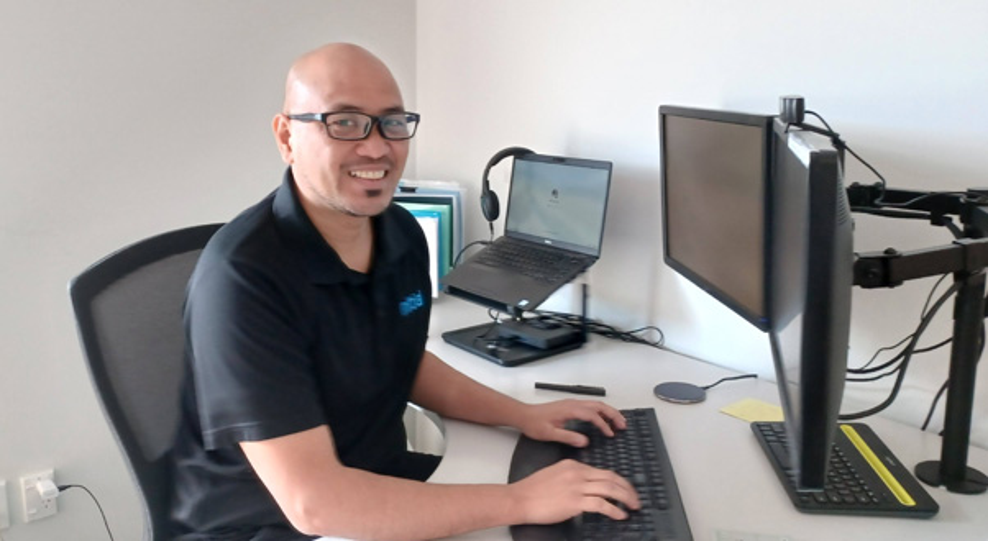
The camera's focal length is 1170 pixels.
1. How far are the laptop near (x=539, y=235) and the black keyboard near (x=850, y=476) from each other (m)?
0.76
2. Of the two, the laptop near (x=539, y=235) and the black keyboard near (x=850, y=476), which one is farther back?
laptop
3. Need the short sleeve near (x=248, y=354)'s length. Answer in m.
0.20
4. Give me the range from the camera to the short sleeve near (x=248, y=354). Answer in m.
1.26
